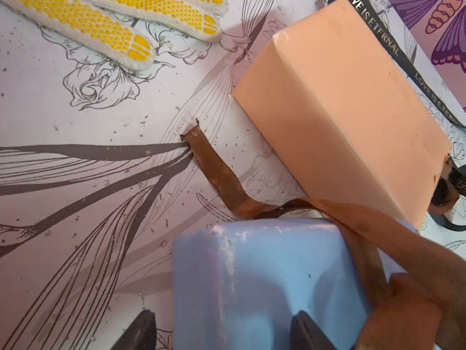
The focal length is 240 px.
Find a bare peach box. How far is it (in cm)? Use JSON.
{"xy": [324, 93], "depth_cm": 17.1}
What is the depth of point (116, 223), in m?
0.153
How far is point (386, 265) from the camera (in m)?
0.111
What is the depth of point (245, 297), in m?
0.090
